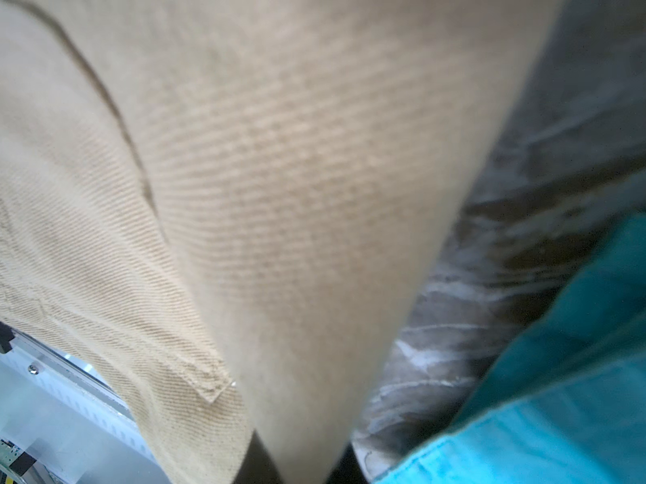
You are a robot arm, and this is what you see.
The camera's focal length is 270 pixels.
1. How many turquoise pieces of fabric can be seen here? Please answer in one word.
One
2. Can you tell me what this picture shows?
It's a close-up of beige ribbed fabric held at the gripper, with bright turquoise fabric and a crinkled, shiny grey-brown surface beside it.
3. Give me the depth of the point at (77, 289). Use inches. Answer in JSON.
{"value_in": 4.9}
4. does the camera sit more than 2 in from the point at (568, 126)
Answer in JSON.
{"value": true}
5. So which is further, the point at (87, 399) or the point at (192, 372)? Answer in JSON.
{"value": "point at (87, 399)"}
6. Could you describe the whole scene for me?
A beige ribbed cloth with stitched seams fills much of the view, bunched up towards the dark gripper tips at the bottom. To the right are a crinkled, shiny grey-brown surface and a piece of bright turquoise fabric. In the lower left corner, there's a pale metal bar with small holes and part of what looks like some equipment.
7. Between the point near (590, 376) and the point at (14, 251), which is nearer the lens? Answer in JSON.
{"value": "point near (590, 376)"}
